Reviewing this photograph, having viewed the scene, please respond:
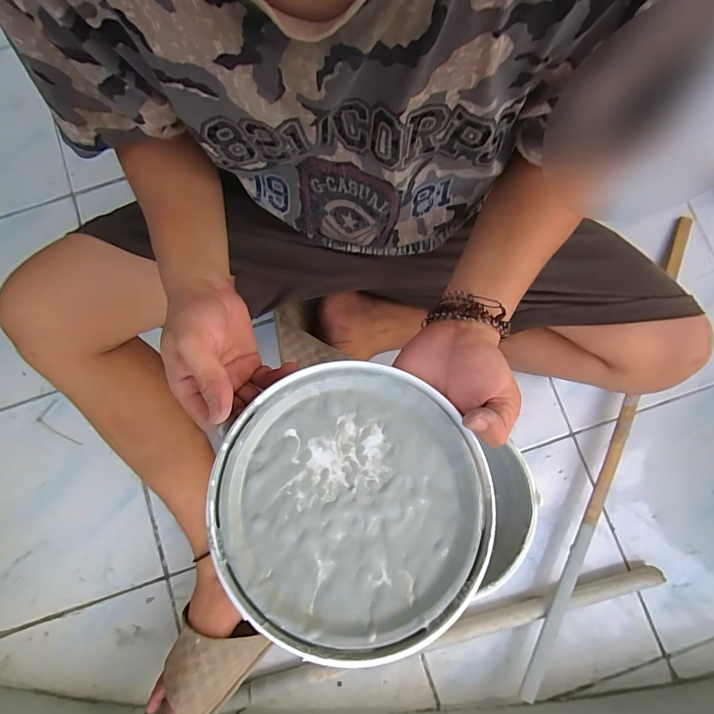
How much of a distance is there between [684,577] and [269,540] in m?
0.597

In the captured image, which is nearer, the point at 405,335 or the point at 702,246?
the point at 405,335

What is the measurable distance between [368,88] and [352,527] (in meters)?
0.279

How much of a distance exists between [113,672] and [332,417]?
1.780 feet

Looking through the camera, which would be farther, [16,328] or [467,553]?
[16,328]

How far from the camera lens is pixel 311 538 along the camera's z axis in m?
0.237

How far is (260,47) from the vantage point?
0.220 metres

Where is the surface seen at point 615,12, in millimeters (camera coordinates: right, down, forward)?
(132, -176, 196)

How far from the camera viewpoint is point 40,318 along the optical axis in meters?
0.396

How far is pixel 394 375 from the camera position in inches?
11.09

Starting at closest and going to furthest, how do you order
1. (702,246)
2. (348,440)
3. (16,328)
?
(348,440) < (16,328) < (702,246)

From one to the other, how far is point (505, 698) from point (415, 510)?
0.449m

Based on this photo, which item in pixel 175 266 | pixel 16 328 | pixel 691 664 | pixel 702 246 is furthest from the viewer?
pixel 702 246

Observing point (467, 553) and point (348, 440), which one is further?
point (348, 440)

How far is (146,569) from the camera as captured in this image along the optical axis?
52.7 cm

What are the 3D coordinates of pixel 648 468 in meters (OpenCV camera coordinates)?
(0.418, 0.160, 0.551)

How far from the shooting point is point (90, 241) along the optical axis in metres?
0.418

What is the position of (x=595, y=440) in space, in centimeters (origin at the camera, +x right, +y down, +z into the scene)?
(33.2, 11.6, 53.6)

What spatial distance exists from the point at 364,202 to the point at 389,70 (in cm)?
11.5

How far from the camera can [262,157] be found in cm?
31.4

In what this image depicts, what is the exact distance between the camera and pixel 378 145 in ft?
0.903

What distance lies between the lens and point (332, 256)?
1.380 feet

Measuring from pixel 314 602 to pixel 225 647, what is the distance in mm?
310
